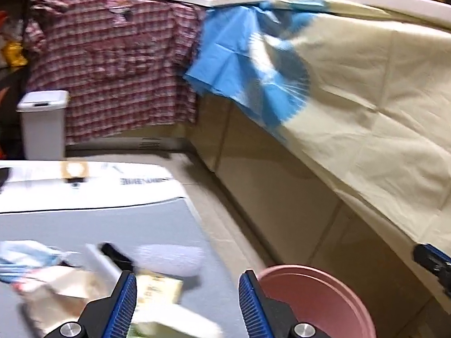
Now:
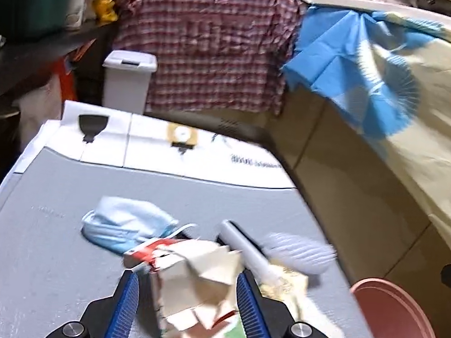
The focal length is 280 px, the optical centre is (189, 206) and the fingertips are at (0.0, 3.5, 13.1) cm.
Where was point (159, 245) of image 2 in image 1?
[30, 274]
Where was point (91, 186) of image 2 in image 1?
out of view
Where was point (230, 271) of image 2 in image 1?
[81, 287]
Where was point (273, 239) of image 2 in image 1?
[143, 251]
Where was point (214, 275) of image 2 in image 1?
[70, 292]
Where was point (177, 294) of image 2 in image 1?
[48, 311]
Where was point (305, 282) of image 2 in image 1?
[177, 286]
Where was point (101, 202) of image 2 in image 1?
out of view
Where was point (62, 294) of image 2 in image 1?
out of view
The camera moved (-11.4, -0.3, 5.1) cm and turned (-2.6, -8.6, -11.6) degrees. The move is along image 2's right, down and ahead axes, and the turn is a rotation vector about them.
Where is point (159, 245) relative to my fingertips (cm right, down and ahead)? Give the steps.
Same point in image 1: (30, 274)
Lens distortion: too large to triangulate
Depth ≈ 23.2 cm
Right of the camera = (x - centre x) · depth / focal length = (159 - 189) · 23.2 / 280 = -2.5 cm
Down from the camera = (y - centre y) · depth / focal length = (245 - 206) · 23.2 / 280 = 3.2 cm
From the fingertips = (right, down, depth) - fingertips = (-2.5, 3.2, 23.2) - (0.0, 3.5, 13.1) = (-2.5, -0.3, 10.1) cm
Between the fingers? no
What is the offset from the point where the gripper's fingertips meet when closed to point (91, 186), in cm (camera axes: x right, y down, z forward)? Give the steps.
Same point in image 1: out of view, so can't triangulate
Depth ≈ 35.8 cm
Right of the camera ≈ -13.0 cm
Down from the camera ≈ -2.7 cm
From the fingertips = (right, down, depth) - fingertips = (-13.0, -2.7, 35.8) - (0.0, 3.5, 13.1) = (-13.0, -6.2, 22.7) cm
Between the fingers? no
